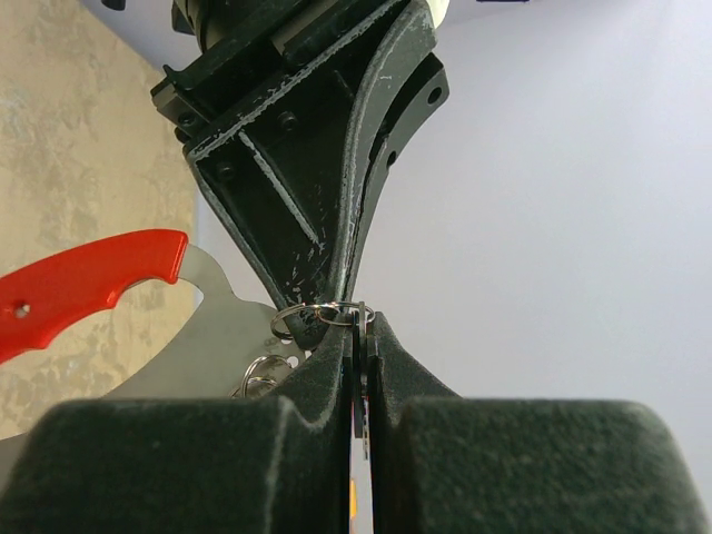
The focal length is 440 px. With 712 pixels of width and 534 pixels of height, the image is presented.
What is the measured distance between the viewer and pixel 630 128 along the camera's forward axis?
0.685 m

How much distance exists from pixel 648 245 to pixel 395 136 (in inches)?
24.68

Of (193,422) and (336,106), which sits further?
(336,106)

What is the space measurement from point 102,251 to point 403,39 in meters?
0.125

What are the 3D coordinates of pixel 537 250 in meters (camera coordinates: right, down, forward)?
(0.278, -0.035, 0.694)

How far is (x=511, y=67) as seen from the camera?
2.519ft

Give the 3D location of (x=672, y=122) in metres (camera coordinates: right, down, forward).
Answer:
(0.479, -0.232, 0.668)

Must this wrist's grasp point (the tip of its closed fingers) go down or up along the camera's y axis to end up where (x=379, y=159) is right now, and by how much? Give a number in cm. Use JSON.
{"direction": "up", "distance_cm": 6.0}

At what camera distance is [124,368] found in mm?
628

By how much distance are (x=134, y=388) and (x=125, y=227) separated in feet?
1.995

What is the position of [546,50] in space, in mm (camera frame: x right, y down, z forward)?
(319, -387, 753)

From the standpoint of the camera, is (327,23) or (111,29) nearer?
(327,23)

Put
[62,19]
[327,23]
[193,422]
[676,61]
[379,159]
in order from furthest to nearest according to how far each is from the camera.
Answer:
[676,61], [62,19], [379,159], [327,23], [193,422]

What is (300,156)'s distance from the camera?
0.156m

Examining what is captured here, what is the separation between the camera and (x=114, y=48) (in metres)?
0.700

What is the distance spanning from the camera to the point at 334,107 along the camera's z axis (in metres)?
0.155

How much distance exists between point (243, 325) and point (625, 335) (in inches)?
25.43

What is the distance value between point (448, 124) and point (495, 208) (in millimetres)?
181

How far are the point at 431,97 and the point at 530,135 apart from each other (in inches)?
24.87

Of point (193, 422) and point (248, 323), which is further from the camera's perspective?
point (248, 323)

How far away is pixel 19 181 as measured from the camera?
518mm

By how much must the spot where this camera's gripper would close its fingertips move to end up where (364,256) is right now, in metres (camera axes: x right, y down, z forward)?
(0.003, -0.045, 0.630)

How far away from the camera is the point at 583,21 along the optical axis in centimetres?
74.3

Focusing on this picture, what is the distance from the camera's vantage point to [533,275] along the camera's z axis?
0.690 metres

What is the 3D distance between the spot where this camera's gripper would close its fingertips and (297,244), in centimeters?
3.4

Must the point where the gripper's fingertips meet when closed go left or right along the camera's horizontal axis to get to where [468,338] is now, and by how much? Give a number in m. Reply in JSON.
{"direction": "right", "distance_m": 0.170}

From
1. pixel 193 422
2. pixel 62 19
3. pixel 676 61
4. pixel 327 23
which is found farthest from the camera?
pixel 676 61
